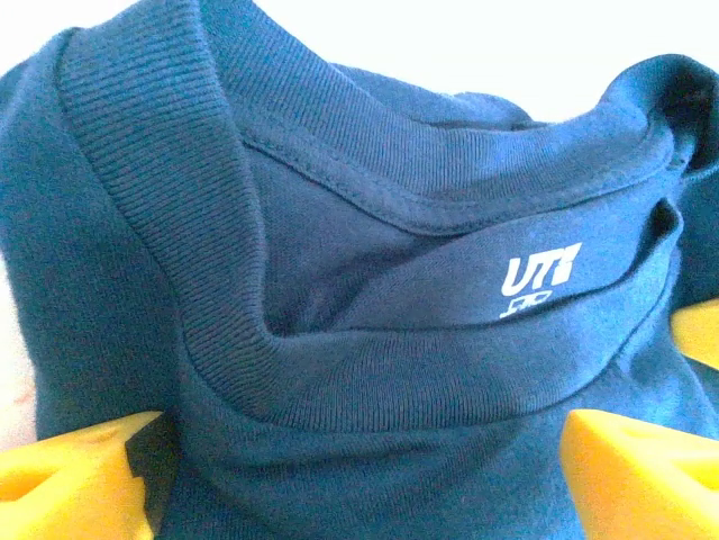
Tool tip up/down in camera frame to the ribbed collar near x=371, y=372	up
